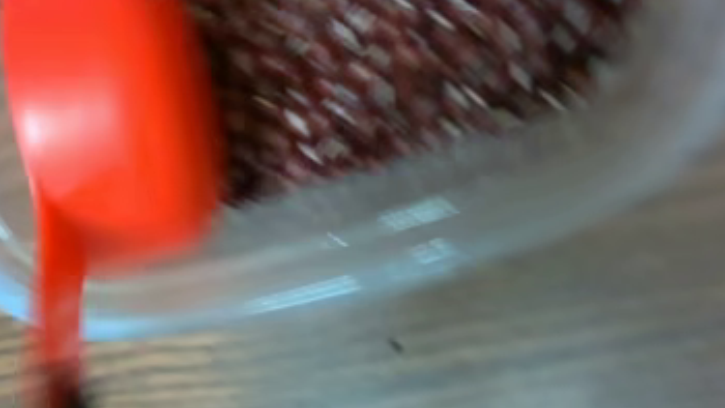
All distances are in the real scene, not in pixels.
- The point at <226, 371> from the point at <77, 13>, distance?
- 128 mm
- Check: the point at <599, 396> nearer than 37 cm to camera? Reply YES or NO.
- YES
